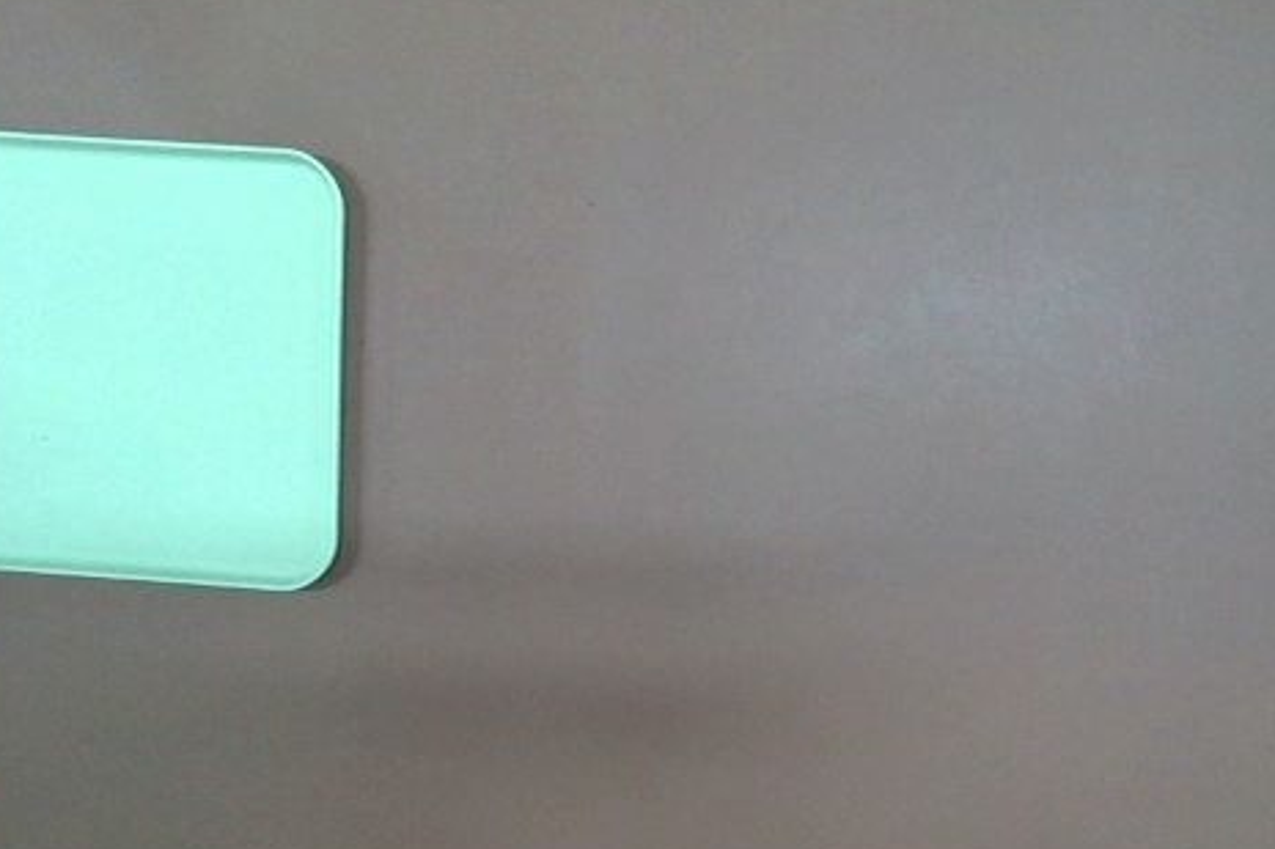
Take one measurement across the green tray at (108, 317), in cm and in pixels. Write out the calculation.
True size ≈ 26.6 cm
Opposite edges: (91, 575), (118, 142)
Size in pixels = sqrt((118 - 91)^2 + (575 - 142)^2) = 434 px
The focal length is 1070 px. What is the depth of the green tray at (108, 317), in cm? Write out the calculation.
Depth = focal length * true size / size in pixels = 1070 * 26.6 / 434 = 65.6 cm
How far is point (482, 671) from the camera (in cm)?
66.8
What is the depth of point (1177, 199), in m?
0.616
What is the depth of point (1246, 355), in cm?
62.5
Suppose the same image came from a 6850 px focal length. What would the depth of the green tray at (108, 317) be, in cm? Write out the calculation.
Depth = focal length * true size / size in pixels = 6850 * 26.6 / 434 = 419.8 cm
